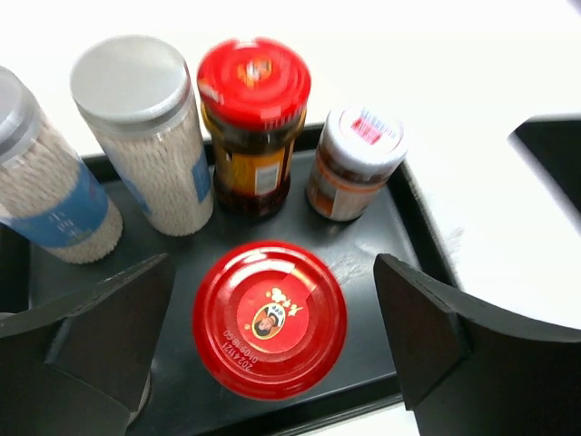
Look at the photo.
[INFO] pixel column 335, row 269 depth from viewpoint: 11.9 inches
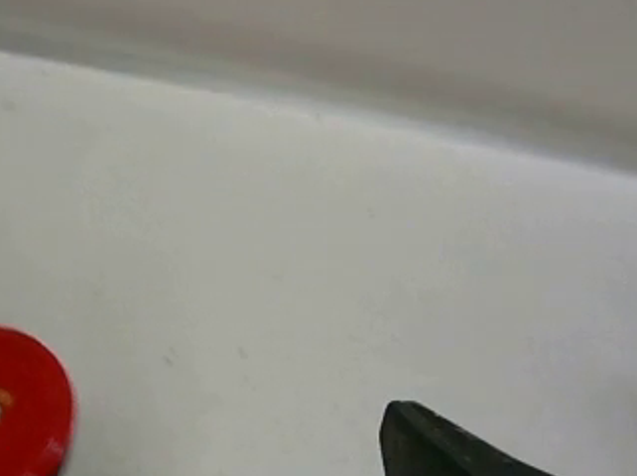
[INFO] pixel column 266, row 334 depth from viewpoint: 18.1 inches
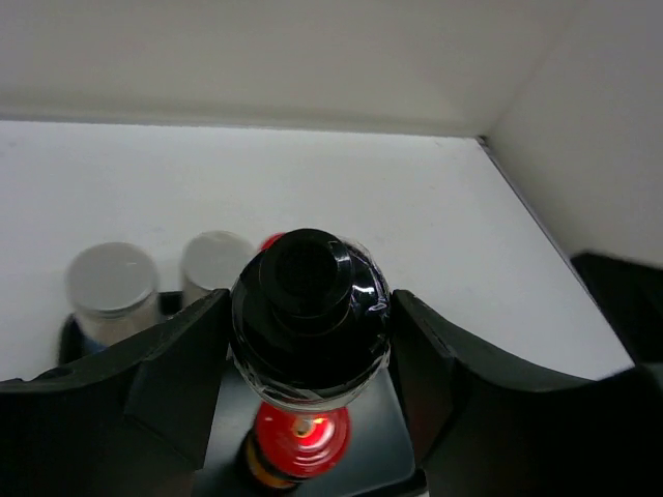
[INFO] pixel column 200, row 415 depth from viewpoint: 4.5 inches
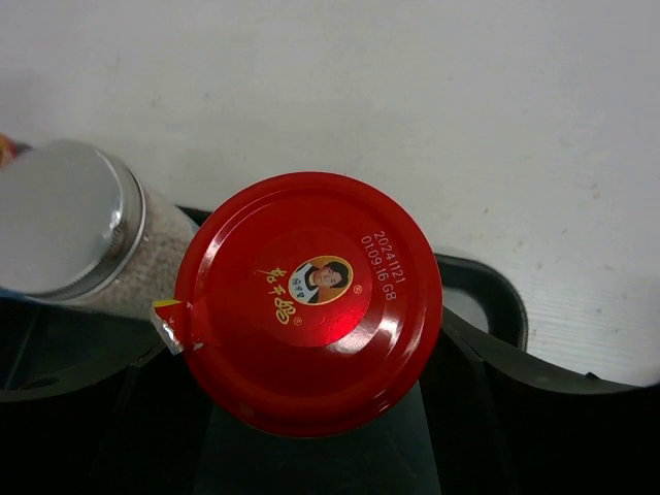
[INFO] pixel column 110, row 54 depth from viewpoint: 13.7 inches
